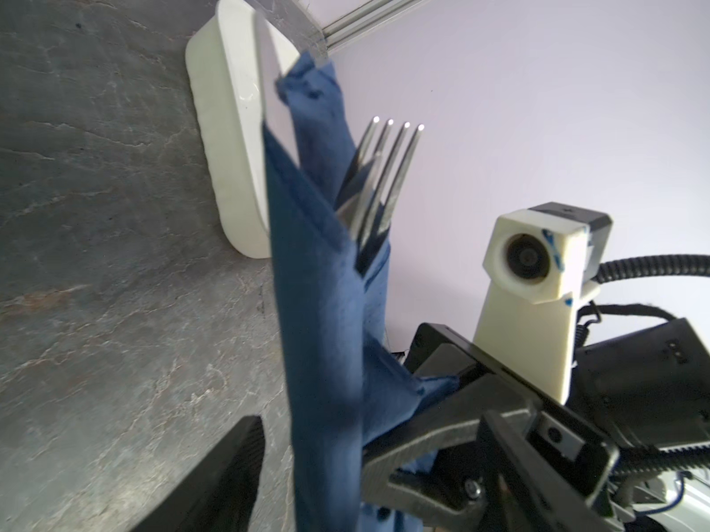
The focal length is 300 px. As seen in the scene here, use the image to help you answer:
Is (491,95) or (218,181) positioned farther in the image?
(491,95)

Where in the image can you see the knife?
(269, 78)

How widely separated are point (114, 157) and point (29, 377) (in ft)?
0.481

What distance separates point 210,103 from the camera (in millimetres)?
288

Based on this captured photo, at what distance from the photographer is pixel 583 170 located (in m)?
0.552

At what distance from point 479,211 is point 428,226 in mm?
110

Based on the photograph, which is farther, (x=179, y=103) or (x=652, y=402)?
(x=179, y=103)

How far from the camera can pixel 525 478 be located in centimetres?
6.4

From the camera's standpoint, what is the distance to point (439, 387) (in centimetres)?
12.8

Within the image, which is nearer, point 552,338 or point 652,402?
point 552,338

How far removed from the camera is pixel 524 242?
127 mm

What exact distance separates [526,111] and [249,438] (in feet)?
2.253

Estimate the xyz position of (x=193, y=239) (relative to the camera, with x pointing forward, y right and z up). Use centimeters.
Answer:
(27.9, -14.7, 2.3)

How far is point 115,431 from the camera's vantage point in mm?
205

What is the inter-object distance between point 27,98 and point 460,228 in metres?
0.636

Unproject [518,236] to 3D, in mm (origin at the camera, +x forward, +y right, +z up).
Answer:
(128, 71, 12)

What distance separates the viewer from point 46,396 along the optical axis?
0.180 metres

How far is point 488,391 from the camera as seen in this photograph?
0.129m
